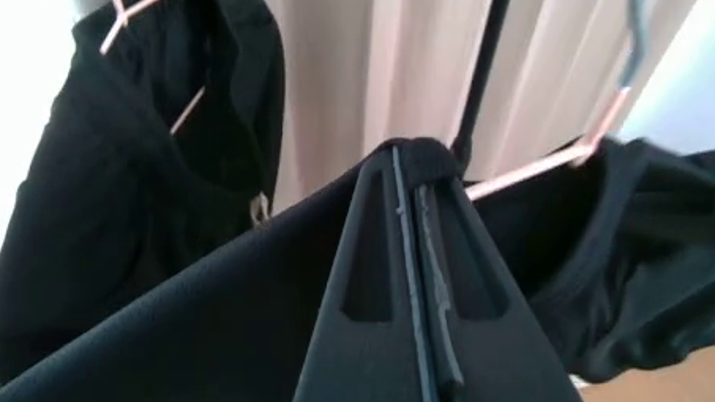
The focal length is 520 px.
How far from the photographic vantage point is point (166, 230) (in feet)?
1.366

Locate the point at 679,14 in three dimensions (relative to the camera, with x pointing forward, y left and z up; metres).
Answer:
(1.157, -0.755, 0.437)

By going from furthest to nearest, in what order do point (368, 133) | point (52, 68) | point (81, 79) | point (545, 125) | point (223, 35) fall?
1. point (545, 125)
2. point (368, 133)
3. point (52, 68)
4. point (223, 35)
5. point (81, 79)

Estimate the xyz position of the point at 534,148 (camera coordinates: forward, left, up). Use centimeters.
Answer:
(130.1, -45.6, 13.5)

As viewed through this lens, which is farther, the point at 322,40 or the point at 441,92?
the point at 441,92

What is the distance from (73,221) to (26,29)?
439 millimetres

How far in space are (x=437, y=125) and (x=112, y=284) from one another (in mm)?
773

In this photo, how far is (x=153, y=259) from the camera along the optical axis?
0.405 m

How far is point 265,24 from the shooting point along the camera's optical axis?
0.544 meters

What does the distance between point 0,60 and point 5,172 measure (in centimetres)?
20.4

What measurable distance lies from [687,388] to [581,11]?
1.048 metres

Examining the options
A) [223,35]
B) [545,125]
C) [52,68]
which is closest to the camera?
[223,35]

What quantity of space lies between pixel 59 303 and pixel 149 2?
0.237m

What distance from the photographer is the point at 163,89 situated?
0.472 meters

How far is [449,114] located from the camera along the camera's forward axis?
1.021m

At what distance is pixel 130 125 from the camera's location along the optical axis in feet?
1.193

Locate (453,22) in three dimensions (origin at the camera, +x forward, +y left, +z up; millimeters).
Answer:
(830, -159, 295)

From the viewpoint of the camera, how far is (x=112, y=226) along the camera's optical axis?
376 millimetres

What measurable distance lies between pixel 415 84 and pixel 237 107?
48.2cm

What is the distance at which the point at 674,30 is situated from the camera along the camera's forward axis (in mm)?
1200

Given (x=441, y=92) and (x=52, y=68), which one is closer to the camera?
(x=52, y=68)

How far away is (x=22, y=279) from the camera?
331 millimetres

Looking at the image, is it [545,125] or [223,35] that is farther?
[545,125]
